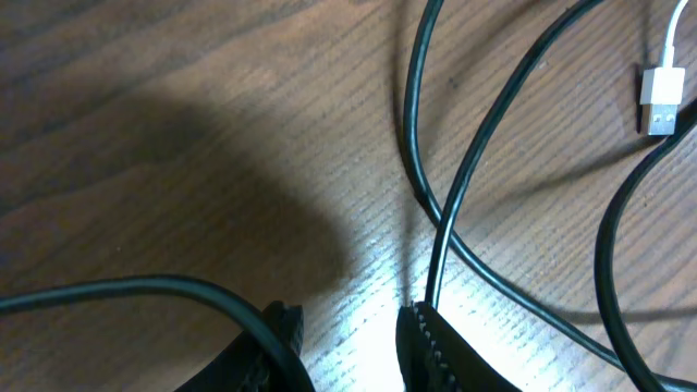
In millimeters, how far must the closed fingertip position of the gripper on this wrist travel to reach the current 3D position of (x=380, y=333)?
33

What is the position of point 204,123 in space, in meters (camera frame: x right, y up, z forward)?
(-0.046, 0.023, 0.109)

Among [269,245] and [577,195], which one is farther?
[577,195]

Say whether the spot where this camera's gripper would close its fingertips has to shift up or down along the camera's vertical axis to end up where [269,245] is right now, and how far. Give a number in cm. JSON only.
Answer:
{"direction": "up", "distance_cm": 1.8}

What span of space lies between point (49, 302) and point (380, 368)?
4.10 inches

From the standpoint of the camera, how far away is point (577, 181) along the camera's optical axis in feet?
0.456

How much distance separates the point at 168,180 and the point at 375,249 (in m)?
0.070

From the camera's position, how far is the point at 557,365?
5.46 inches

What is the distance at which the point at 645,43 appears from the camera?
0.144 meters

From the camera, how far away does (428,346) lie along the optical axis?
0.244 feet

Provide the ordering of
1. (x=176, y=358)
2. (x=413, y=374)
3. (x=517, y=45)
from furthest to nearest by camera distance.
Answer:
(x=517, y=45) > (x=176, y=358) > (x=413, y=374)

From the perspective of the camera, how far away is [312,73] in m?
0.116

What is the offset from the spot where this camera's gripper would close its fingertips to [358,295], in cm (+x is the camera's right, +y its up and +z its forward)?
(0.4, 0.0, 2.6)

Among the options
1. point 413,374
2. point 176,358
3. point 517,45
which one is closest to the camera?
point 413,374

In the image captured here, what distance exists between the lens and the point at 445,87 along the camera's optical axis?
0.126 m

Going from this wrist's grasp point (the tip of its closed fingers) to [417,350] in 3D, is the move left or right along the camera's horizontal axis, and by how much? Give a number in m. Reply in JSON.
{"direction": "right", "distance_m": 0.017}

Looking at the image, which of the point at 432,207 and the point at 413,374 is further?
the point at 432,207

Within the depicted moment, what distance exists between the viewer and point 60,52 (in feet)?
0.330

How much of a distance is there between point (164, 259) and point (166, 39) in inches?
2.63

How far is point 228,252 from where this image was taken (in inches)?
4.39

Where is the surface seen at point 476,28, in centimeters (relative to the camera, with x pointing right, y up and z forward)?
(4.6, 6.1, 12.8)

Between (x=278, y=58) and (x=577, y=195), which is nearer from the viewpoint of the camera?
(x=278, y=58)

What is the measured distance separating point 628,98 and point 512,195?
0.067 m

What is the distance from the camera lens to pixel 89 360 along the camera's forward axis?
10.4 cm

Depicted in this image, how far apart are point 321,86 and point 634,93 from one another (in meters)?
0.129

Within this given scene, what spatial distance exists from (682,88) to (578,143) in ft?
0.171

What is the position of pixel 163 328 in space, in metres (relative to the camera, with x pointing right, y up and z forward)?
(-0.058, -0.041, 0.108)
